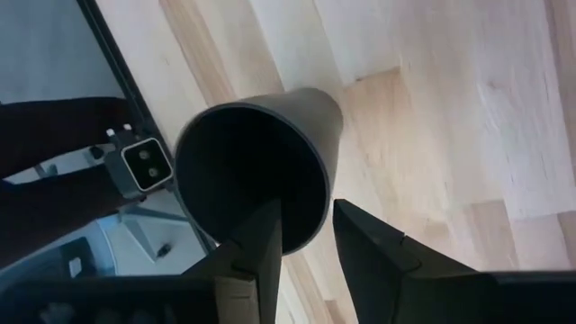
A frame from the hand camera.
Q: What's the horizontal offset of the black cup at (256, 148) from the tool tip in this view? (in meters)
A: Left by 0.031 m
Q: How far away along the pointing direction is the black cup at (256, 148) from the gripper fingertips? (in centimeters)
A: 9.7 cm
